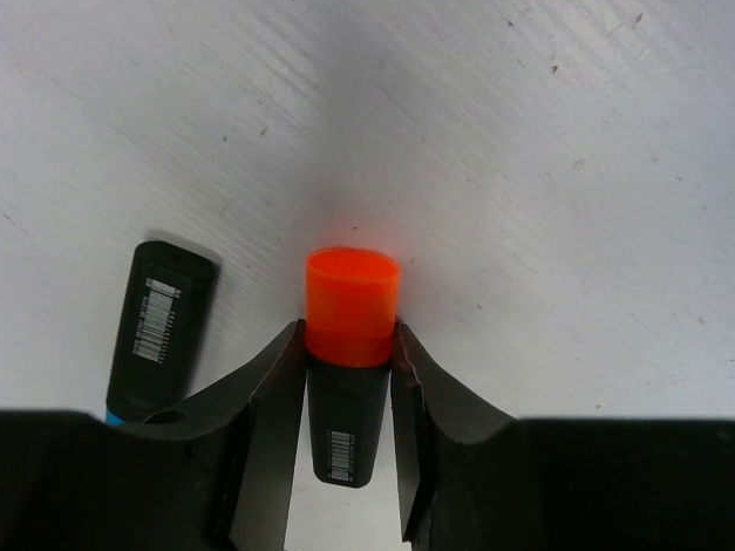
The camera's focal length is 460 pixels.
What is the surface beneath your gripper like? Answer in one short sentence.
It is a flat, pale grey or whitish surface with scuffs and small dark specks.
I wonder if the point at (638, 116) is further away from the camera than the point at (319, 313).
no
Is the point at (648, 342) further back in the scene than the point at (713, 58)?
yes
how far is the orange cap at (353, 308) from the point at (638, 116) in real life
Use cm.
8.3 cm
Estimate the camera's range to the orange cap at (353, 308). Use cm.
12.6 cm
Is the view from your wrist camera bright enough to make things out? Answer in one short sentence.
Yes, the scene is lit well enough to see the objects clearly, though your gripper looks very dark.
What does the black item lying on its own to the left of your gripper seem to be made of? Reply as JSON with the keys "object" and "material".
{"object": "black item on the left", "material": "plastic"}
